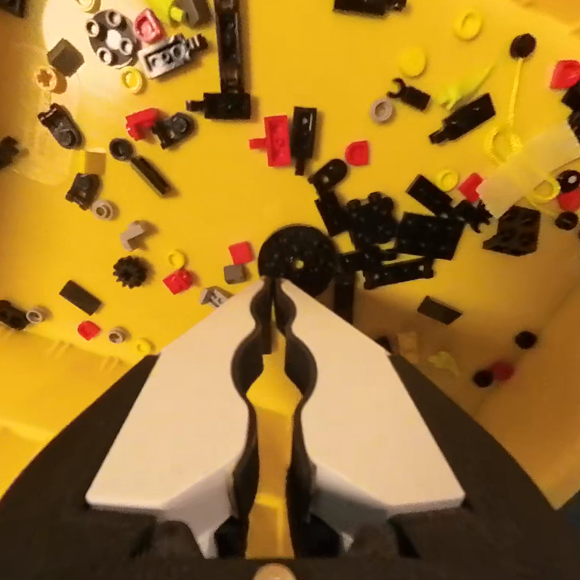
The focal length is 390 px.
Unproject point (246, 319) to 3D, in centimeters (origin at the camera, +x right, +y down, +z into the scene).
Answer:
(-1.2, 0.9, 10.8)

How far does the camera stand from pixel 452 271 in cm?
16.8

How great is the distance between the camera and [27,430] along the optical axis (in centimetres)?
13.7

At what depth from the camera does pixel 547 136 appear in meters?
0.145

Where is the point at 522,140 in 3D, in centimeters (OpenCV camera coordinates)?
(8.3, -5.3, 14.9)

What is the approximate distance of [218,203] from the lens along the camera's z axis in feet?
0.509

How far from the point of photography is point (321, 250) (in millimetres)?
158

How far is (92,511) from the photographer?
2.32 inches

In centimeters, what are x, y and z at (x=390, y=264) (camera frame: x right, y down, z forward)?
(4.1, -0.9, 16.5)

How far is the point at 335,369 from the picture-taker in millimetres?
91

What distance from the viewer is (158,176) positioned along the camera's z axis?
14.9 centimetres

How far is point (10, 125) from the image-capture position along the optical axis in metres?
0.144
